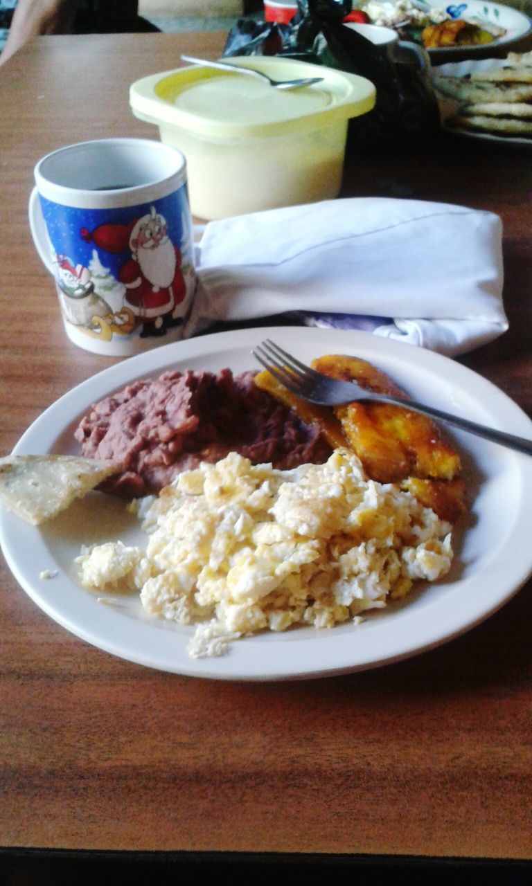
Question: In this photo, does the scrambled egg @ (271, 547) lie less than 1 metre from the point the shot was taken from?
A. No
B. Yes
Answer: B

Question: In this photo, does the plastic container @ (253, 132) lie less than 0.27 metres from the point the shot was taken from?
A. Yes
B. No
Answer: B

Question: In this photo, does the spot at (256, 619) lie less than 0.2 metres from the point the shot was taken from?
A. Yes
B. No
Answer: B

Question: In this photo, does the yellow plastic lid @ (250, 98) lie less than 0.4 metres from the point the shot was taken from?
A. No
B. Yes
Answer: A

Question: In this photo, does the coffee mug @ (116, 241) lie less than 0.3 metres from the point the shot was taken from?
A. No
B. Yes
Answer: A

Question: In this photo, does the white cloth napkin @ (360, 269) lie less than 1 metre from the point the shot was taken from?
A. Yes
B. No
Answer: A

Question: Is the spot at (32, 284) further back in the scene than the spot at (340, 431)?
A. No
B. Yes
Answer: B

